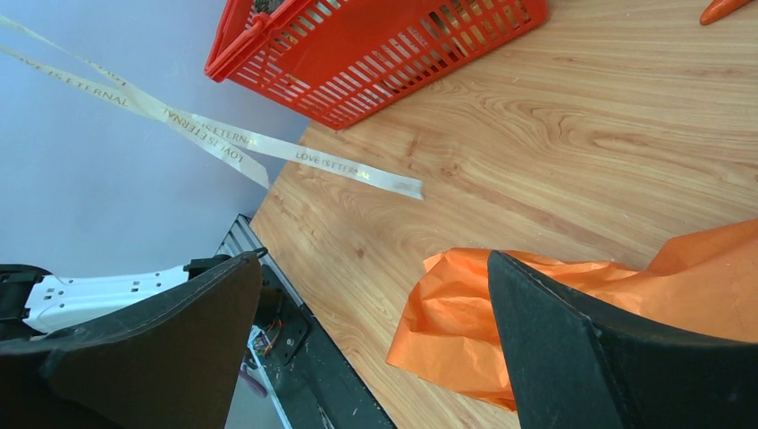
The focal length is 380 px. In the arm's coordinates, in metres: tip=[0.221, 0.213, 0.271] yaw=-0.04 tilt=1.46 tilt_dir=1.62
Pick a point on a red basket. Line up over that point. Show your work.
Red basket: at (335, 57)
Going straight down, the gripper lands at: (571, 357)
Offset right in the image ≈ -0.163 m
Offset up in the image ≈ 0.389 m
Image right, in the arm's axes = (cos(yaw), sin(yaw)) = (cos(-0.04), sin(-0.04)) = (0.999, -0.040)
Image up, in the arm's axes = (-sin(yaw), cos(yaw)) = (0.040, 0.999)
Move = offset right * image right + offset up * image up = -0.163 * (0.999, -0.040) + 0.389 * (0.040, 0.999) = (-0.147, 0.395) m
Target = tip + move = (0.221, 0.213) + (-0.147, 0.395) = (0.074, 0.608) m
Length of the move = sqrt((-0.147)^2 + 0.395^2) = 0.421 m
Already lined up (within 0.02 m)? 0.421 >= 0.02, so no
